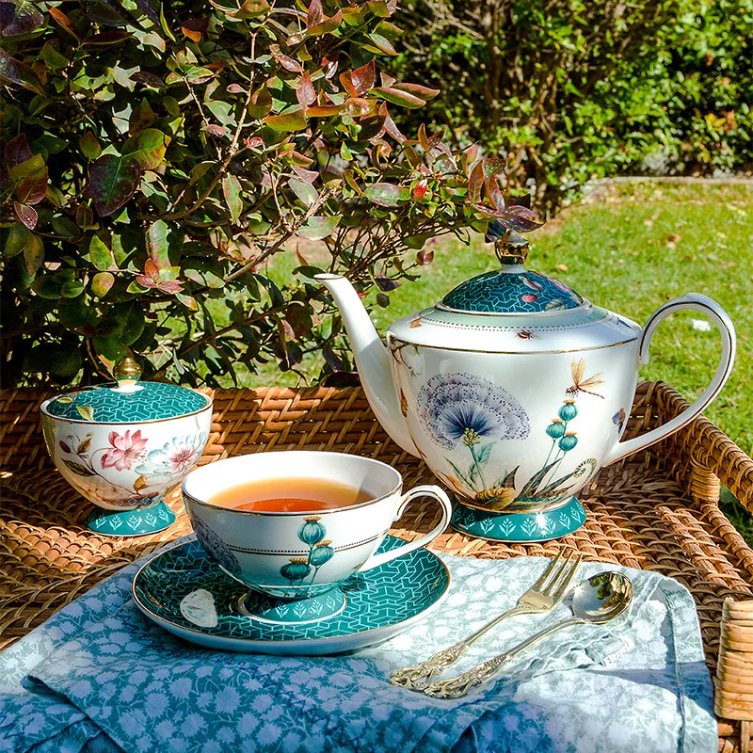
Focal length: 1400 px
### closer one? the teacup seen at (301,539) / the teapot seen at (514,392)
The closer one is the teacup.

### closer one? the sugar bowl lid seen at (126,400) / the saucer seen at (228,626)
The closer one is the saucer.

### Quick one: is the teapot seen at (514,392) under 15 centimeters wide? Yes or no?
No.

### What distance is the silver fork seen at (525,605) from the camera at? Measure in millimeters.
712 millimeters or so.

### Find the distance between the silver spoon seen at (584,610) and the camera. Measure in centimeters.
I'd estimate 70.3 centimeters.

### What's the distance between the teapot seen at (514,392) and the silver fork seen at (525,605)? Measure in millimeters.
The distance is about 126 millimeters.

